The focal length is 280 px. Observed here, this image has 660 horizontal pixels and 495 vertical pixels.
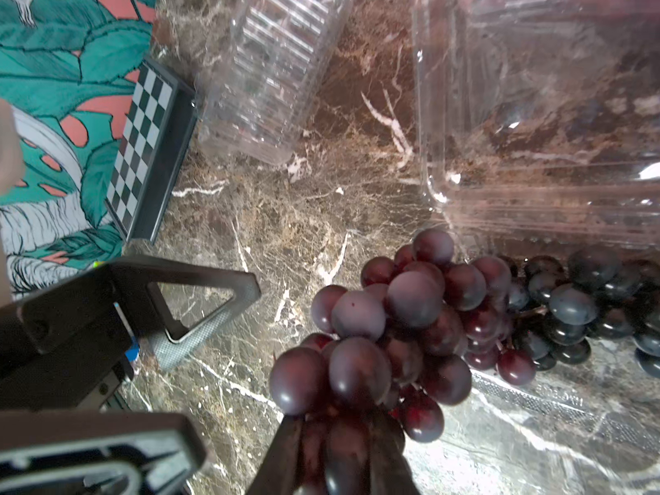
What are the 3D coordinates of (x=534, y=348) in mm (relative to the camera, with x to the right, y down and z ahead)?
(109, 50, 147)

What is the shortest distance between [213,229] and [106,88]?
1.193 feet

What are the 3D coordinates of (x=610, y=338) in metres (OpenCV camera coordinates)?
(0.141, 0.043, 0.139)

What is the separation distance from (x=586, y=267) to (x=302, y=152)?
249 mm

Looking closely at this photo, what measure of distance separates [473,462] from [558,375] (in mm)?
87

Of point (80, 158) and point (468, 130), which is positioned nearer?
point (468, 130)

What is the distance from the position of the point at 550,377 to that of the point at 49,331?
271 millimetres

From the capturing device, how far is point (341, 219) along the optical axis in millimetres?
272

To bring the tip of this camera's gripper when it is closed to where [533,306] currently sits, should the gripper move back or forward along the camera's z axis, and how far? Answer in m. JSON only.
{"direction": "forward", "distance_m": 0.060}

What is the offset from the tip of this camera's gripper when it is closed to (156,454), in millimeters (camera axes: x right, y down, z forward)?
(-42, -6, -28)

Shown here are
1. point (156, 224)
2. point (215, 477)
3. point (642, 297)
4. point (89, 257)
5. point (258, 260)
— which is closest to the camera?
point (642, 297)

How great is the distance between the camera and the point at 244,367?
13.40 inches

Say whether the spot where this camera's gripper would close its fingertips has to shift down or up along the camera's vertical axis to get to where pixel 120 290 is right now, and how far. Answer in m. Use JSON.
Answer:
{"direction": "up", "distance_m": 0.031}

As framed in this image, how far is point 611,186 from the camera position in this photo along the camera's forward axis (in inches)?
6.68

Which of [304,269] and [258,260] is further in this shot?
[258,260]

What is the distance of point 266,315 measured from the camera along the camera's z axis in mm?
323

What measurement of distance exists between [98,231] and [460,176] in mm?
650

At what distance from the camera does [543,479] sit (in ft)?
0.594

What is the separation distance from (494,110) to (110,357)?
0.916 feet

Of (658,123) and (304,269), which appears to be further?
(304,269)

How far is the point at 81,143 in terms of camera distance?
0.495 m

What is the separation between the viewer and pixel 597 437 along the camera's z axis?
16.8 centimetres

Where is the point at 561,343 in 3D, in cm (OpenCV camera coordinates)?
(12.1, 4.7, 14.4)

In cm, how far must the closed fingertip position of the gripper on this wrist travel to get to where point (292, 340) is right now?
21.6

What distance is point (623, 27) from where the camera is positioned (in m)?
0.170

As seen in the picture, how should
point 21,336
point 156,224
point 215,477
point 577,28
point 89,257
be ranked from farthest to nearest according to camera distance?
1. point 89,257
2. point 156,224
3. point 215,477
4. point 577,28
5. point 21,336

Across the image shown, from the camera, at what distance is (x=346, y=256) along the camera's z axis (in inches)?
10.58
